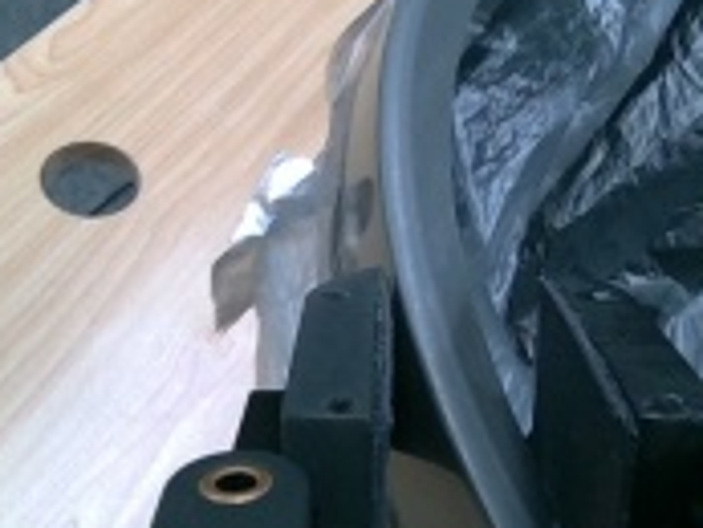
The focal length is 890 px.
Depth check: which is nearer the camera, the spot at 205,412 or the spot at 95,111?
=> The spot at 205,412 is in front.
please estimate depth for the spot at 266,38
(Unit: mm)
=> 546 millimetres from the camera.
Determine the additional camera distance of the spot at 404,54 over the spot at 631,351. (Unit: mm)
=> 51 millimetres farther.
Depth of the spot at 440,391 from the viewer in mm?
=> 97 millimetres from the camera.
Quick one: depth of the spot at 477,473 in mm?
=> Depth: 93 millimetres.
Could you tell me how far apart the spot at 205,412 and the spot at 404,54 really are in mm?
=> approx 291 millimetres
